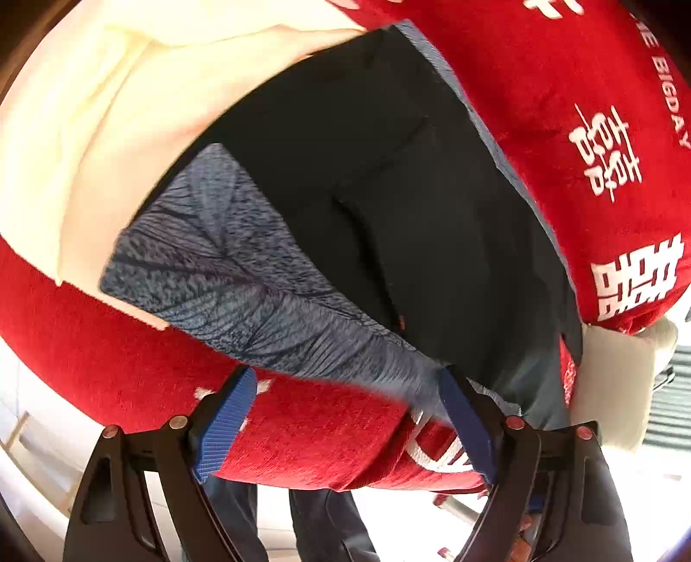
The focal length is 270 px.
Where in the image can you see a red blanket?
(130, 368)

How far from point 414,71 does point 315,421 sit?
10.93 inches

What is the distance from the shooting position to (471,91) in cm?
26.3

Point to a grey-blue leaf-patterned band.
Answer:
(242, 277)

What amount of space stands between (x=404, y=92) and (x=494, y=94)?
237 mm

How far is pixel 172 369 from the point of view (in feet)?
0.32

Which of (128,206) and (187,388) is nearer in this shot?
(128,206)

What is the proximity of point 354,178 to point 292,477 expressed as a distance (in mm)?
191

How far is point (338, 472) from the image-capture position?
0.557 feet

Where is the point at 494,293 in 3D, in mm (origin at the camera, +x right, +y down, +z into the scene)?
(124, -2, 198)

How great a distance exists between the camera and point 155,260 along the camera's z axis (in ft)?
0.22

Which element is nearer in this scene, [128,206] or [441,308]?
[128,206]

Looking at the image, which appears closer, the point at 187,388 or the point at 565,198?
the point at 187,388

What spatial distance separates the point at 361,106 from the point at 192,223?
0.355ft

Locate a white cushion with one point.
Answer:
[618,389]

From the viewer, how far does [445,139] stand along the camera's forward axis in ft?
0.59

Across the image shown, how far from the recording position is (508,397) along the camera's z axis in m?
0.22

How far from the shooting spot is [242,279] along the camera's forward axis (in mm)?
89

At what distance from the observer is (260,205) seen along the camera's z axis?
0.09 metres

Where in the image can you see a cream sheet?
[87, 130]

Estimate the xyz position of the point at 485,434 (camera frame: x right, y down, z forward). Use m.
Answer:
(0.042, 0.042, 0.065)
